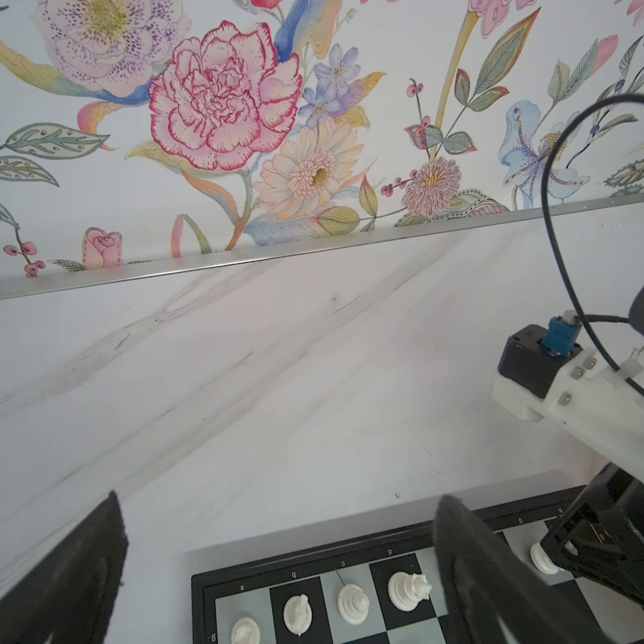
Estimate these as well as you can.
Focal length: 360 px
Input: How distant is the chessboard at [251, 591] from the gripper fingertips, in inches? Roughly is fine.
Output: Around 8 inches
